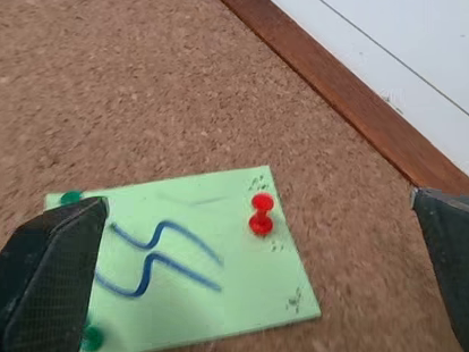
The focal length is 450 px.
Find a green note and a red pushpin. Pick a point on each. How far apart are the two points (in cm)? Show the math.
Green note: pixel (222, 281), depth ≈ 13.2 cm
Red pushpin: pixel (261, 223), depth ≈ 13.8 cm
Difference across the image ≈ 2.0 cm
Depth difference = 13.8 − 13.2 = 0.6 cm
Total distance = √(difference across the image² + depth difference²) = √(2.0² + 0.6²) = 2.1 cm
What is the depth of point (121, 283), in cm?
13.0
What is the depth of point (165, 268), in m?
0.13
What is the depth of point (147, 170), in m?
0.15
